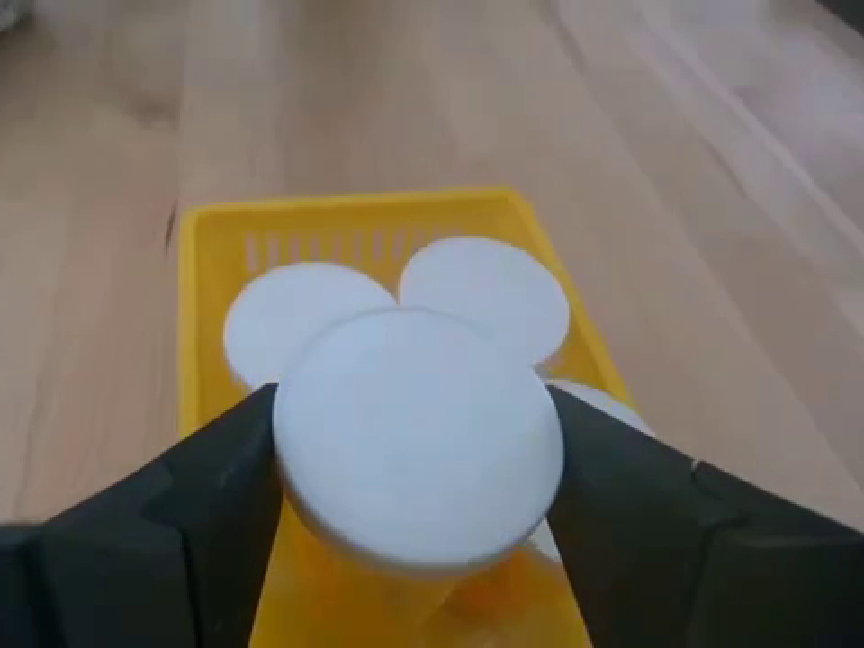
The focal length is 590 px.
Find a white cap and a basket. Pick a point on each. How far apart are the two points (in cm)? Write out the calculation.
White cap: pixel (418, 425), depth ≈ 8.4 cm
Basket: pixel (362, 233), depth ≈ 19.2 cm
Offset in the image plane ≈ 4.4 cm
Depth offset = 19.2 - 8.4 = 10.8 cm
Total distance = √(offset in the image plane² + depth offset²) = √(4.4² + 10.8²) = 11.7 cm
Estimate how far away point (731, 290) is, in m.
0.252
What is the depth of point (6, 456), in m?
0.183
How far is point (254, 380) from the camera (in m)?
0.130
